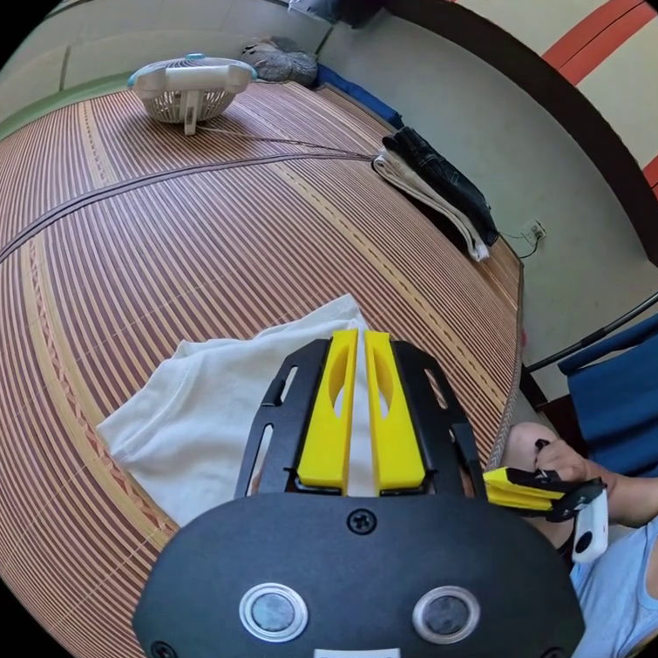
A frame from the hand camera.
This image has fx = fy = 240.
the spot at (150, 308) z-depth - 25.0 centimetres
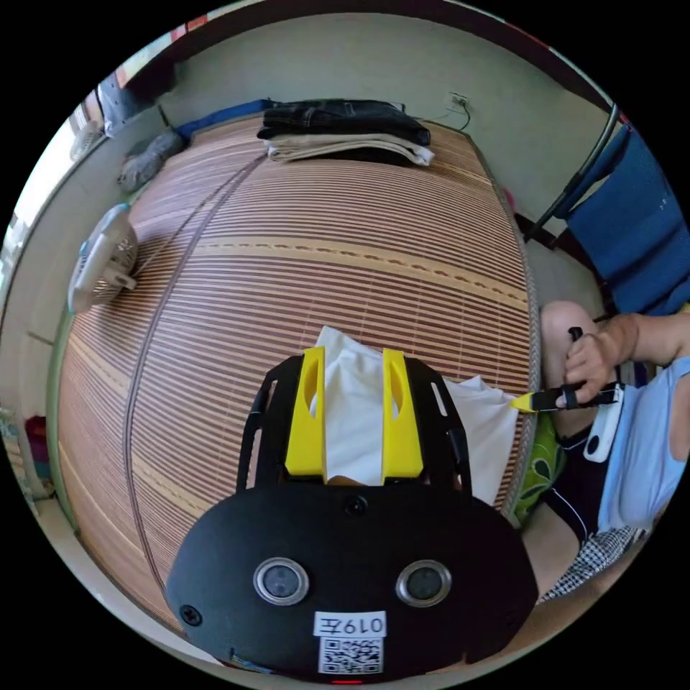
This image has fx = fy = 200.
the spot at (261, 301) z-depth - 30.3 centimetres
